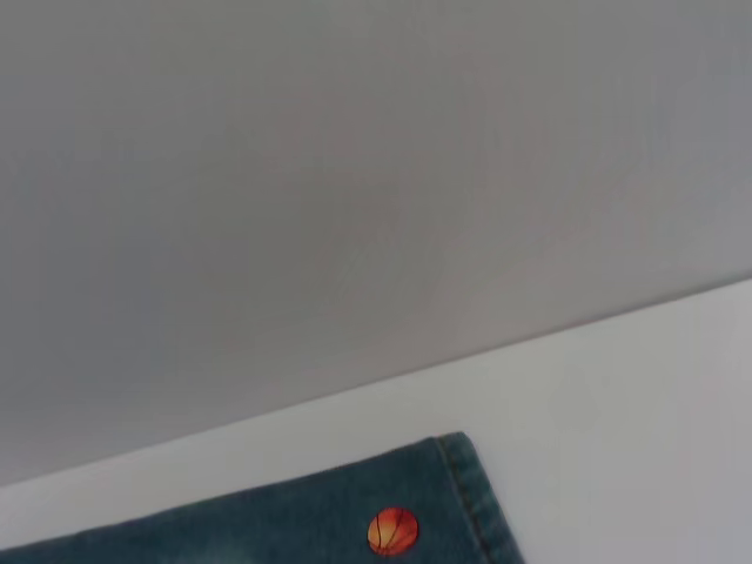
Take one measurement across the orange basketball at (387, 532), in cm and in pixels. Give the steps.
Physical size ≈ 2.8 cm
Opposite edges: (368, 532), (418, 532)
Apparent size = 418 − 368 = 50 px
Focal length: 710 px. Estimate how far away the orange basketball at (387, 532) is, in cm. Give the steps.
Distance = focal length × physical size / apparent size = 710 × 2.8 / 50 = 39.8 cm
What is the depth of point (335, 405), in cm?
47.8
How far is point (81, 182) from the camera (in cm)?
36.2
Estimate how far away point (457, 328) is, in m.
0.46
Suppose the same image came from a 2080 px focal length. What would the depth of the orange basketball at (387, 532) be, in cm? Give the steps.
Distance = focal length × physical size / apparent size = 2080 × 2.8 / 50 = 116.5 cm
